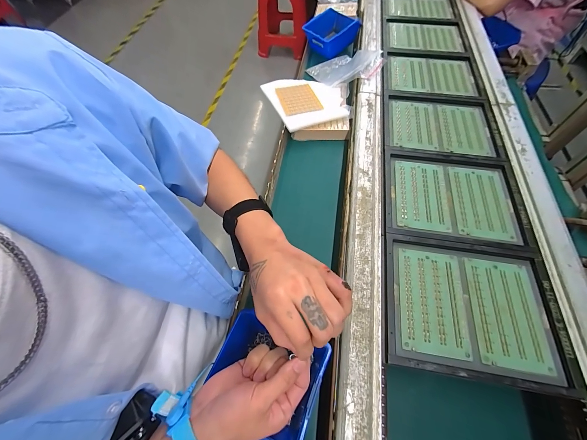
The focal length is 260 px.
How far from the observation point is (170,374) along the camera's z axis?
1.052 ft

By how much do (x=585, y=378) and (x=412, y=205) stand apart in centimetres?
28.4

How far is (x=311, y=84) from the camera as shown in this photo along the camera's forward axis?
65.1 centimetres

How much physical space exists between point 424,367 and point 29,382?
368 mm

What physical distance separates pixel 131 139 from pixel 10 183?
0.091 m

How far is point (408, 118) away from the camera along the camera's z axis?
0.546 metres

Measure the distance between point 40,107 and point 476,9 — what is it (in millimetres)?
1038

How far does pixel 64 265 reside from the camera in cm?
18.3

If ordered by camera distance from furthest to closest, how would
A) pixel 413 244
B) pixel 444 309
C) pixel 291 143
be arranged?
pixel 291 143, pixel 413 244, pixel 444 309

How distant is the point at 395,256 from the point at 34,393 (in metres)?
0.399

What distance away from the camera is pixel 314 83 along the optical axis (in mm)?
655

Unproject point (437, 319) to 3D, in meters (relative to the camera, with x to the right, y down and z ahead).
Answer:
(0.190, 0.132, 0.343)

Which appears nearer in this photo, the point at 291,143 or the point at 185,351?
the point at 185,351

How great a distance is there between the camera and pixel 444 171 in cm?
46.8

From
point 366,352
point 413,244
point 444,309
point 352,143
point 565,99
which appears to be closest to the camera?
point 366,352

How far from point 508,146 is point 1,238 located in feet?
2.259

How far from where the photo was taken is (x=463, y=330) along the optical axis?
0.335 m

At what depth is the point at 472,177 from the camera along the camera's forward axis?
1.512 ft

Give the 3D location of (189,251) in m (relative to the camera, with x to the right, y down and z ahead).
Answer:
(-0.100, 0.030, 0.249)

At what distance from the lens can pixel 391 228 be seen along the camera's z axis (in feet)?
1.331

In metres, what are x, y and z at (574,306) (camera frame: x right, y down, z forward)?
(0.374, 0.115, 0.345)

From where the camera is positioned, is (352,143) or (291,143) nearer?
(352,143)

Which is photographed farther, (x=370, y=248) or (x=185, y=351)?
(x=370, y=248)
